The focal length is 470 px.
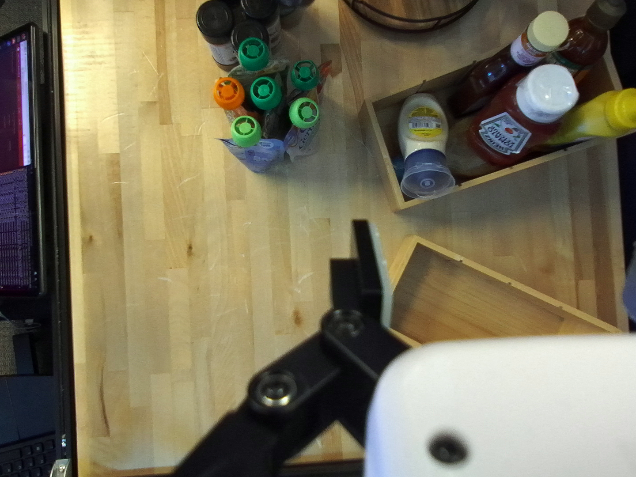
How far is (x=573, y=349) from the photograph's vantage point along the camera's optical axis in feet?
0.26

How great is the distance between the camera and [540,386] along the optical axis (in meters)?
0.07

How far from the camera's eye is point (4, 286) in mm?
643

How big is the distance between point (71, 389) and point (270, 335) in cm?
27.4

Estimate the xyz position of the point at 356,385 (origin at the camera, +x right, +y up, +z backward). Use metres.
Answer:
(0.008, -0.032, -0.101)

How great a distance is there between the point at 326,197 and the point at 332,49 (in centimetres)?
20.7

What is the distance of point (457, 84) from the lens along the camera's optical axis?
0.61 metres

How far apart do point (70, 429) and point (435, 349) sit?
690 millimetres

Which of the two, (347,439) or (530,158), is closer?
(530,158)

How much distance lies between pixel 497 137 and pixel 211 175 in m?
0.37

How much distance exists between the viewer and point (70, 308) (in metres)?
0.63

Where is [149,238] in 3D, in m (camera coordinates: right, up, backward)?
(-0.228, 0.000, -0.631)

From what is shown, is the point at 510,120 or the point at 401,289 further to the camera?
the point at 401,289

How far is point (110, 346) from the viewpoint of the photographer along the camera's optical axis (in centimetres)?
62.8

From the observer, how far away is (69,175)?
2.063 feet

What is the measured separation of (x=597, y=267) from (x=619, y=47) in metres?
0.46

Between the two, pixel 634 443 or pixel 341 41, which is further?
pixel 341 41

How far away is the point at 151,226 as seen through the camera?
0.63 metres

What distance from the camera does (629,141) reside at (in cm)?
84.0

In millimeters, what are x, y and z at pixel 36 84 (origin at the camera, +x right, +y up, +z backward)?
(-369, 202, -608)

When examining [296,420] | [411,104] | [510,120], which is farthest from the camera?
[411,104]

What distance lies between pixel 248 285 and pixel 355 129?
0.26m

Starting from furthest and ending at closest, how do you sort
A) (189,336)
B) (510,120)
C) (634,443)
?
(189,336) → (510,120) → (634,443)
